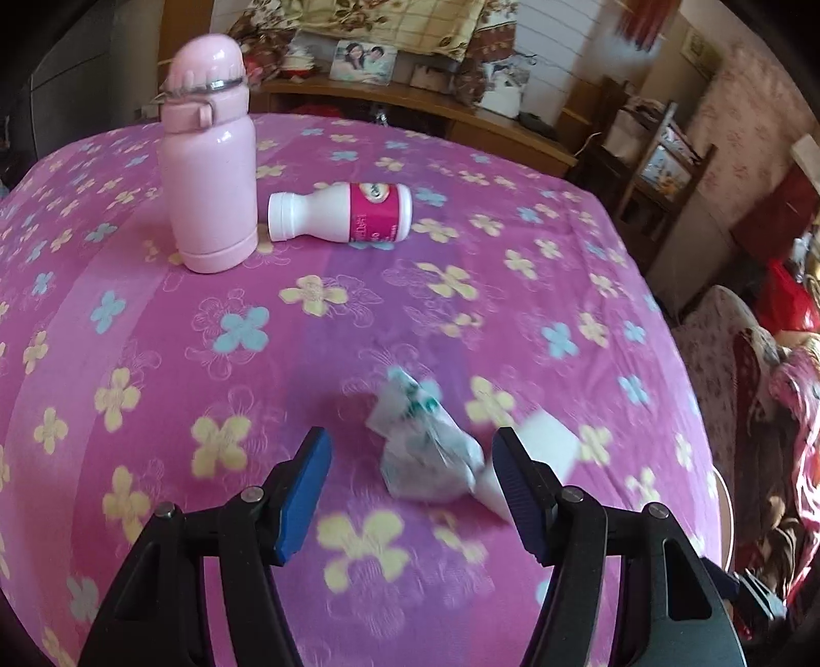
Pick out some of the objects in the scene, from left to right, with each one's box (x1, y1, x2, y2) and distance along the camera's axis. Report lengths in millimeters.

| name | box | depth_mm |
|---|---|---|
| wooden desk | [251, 75, 577, 178] | 986 |
| white pink plastic bottle | [268, 183, 413, 243] | 212 |
| red plastic bag | [289, 103, 344, 118] | 945 |
| crumpled white plastic bag | [366, 368, 484, 502] | 138 |
| wooden chair | [569, 82, 716, 274] | 1092 |

